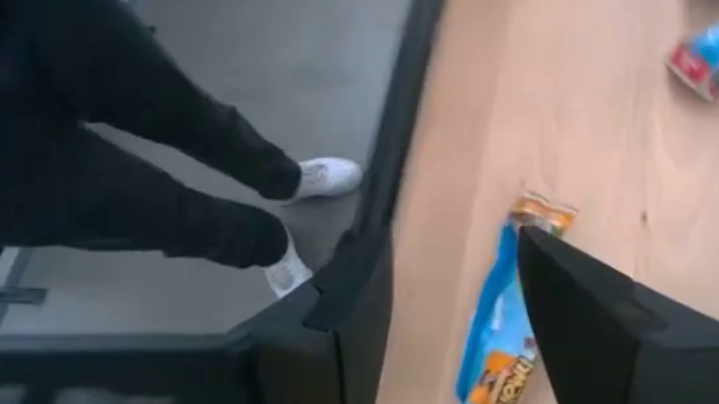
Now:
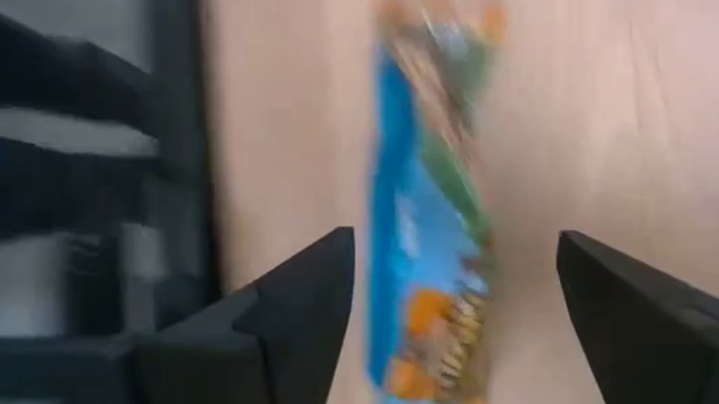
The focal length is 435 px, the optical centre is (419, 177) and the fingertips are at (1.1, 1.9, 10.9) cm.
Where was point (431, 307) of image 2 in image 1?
[500, 362]
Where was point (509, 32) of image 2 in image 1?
[572, 229]
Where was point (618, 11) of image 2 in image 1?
[631, 234]
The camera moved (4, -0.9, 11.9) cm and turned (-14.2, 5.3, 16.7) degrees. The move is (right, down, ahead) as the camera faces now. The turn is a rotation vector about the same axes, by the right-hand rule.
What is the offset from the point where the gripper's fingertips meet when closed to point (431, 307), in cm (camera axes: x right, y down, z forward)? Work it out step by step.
Match in image 1: (500, 362)
Lens distortion: small
Without the rotation = (500, 362) rotated by (14.2, -5.3, -16.7) degrees = (486, 222)
Parallax in y = 222 − 307 = -85 px
Pixels from centre = 222 − 177 = 45 px
Depth = (focal length × move down − pixels from centre × move ahead) / parallax = (435 × (-0.9) − 45 × 11.9) / (-85) = (-391.5 − 535.5) / (-85) = -927 / (-85) = 10.9 cm
Right of the camera = (x − centre x) × depth / focal length = (431 − 419) × 10.9 / 435 = 0.3 cm
Down from the camera = (y − centre y) × depth / focal length = (307 − 177) × 10.9 / 435 = 3.3 cm
Offset = (right, down, depth) − fingertips = (0.3, 3.3, 10.9) − (1.1, 1.9, 10.9) = (-0.8, 1.4, 0.0) cm
Between the fingers? maybe
